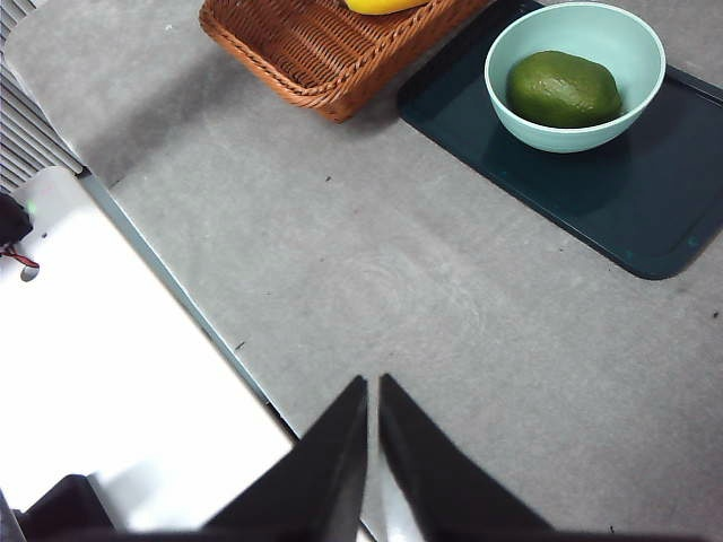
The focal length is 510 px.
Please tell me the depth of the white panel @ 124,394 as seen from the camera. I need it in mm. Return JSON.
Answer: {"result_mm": 393}
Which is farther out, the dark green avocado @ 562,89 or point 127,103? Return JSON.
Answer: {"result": "point 127,103"}
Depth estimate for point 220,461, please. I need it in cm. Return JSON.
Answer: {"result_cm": 35.7}
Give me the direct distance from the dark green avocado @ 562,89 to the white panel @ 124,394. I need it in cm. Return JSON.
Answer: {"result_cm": 39.4}
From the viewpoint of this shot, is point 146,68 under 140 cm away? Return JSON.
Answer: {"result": true}
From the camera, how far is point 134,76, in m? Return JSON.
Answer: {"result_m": 0.546}
